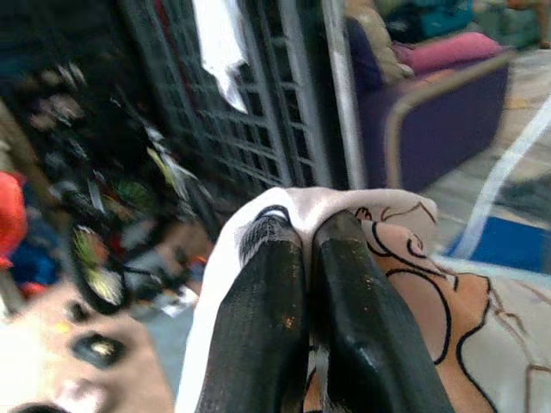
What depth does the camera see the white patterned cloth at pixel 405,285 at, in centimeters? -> 9.1 centimeters
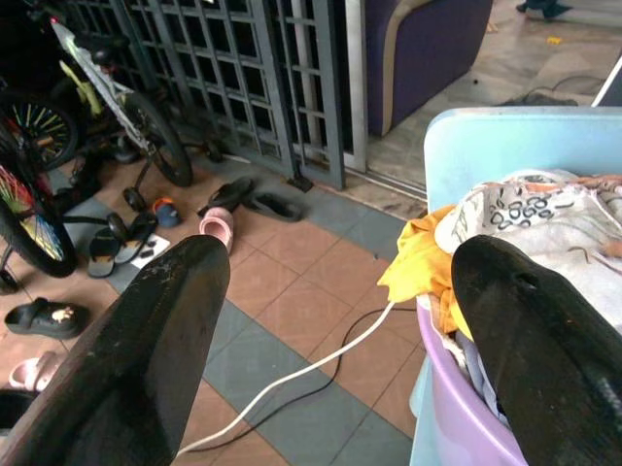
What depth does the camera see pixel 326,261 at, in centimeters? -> 110.4 centimeters
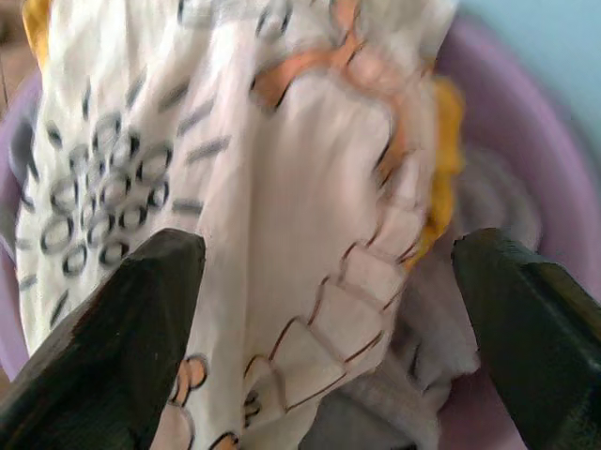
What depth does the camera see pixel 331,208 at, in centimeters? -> 12.1 centimeters
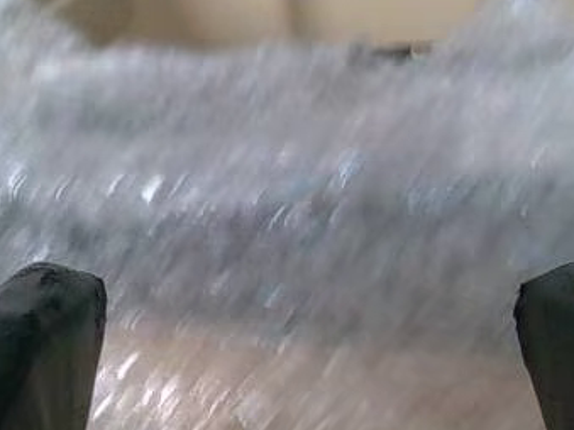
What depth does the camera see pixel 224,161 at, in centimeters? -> 14.3 centimeters
